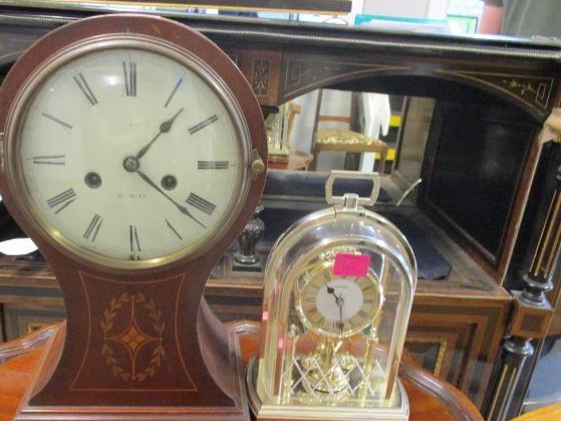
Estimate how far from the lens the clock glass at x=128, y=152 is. 68 cm.
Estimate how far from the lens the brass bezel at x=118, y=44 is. 65 cm.
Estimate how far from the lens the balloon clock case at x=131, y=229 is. 71 cm.
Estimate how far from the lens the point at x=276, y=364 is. 78 cm.
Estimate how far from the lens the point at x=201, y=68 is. 66 cm.
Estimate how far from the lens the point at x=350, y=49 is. 102 cm.
